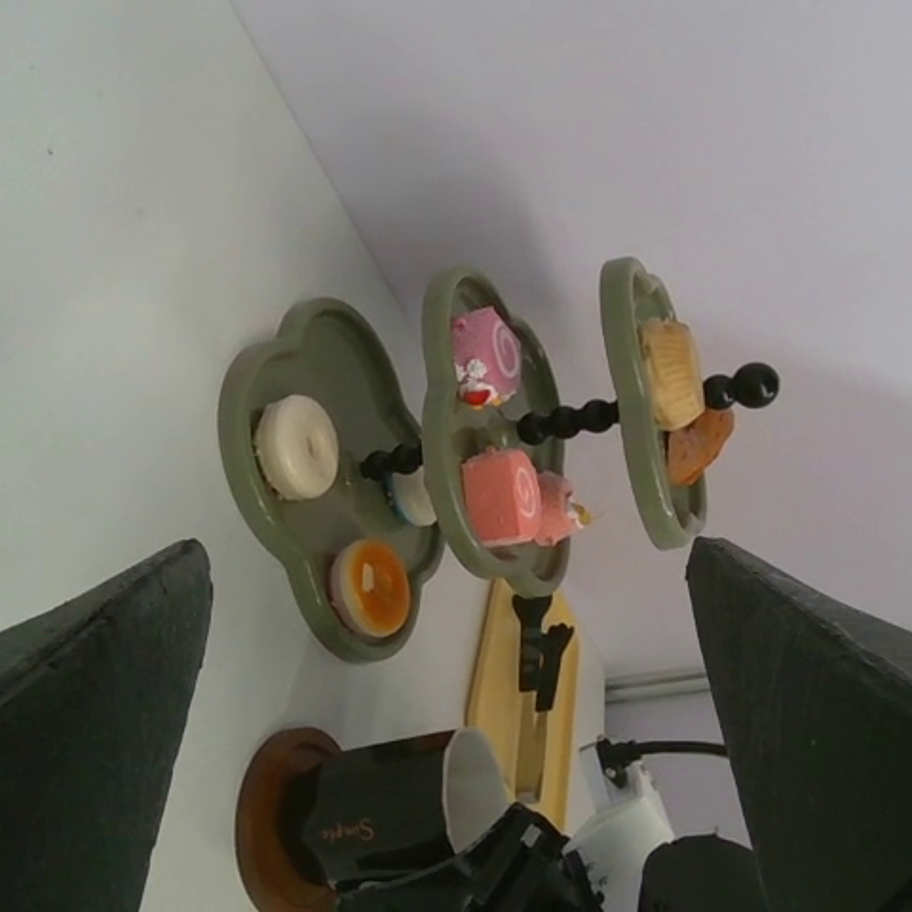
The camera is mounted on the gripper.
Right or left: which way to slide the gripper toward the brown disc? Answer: That's left.
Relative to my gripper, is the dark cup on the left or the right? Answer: Left.
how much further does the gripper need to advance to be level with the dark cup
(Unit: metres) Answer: 0.048 meters ahead.
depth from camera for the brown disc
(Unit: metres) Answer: I'd estimate 0.493 meters.
